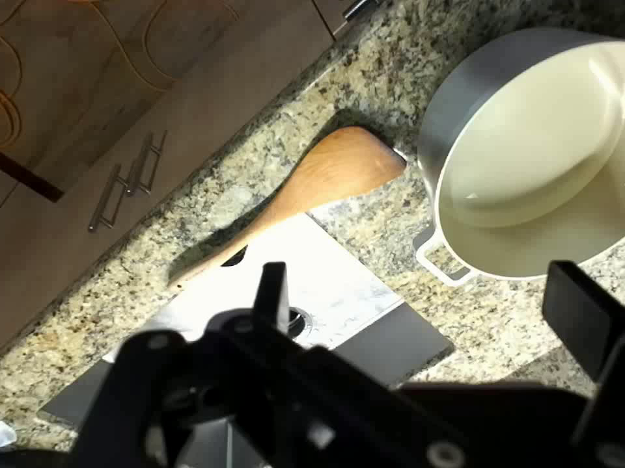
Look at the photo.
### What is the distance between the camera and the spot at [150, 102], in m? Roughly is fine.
Roughly 1.30 meters.

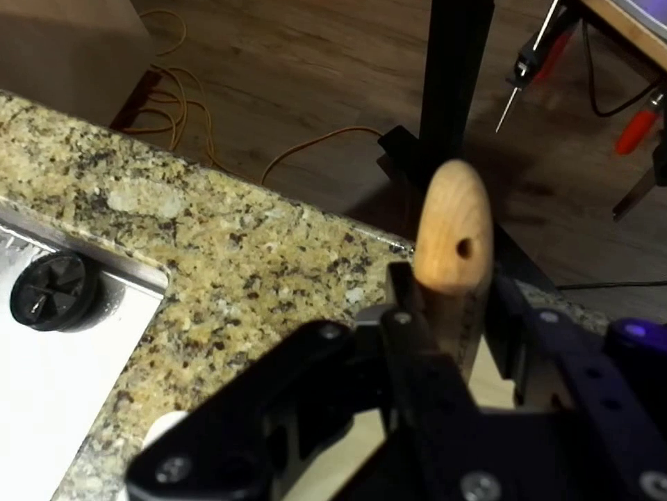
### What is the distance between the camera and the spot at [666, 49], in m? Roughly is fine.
Roughly 0.41 meters.

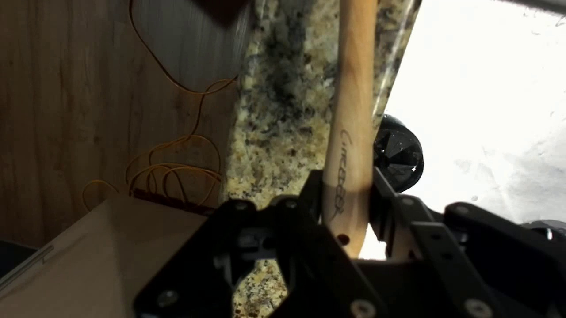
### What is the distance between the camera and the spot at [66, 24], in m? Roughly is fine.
Roughly 1.06 meters.

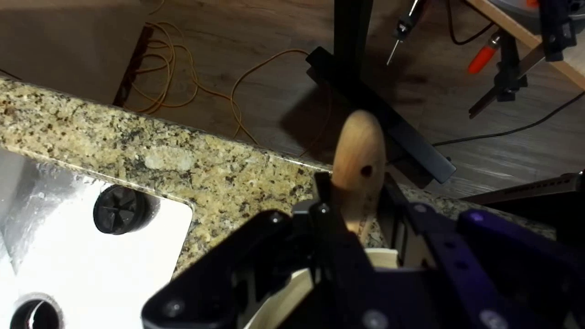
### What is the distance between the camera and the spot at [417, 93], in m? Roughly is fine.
Roughly 1.27 meters.

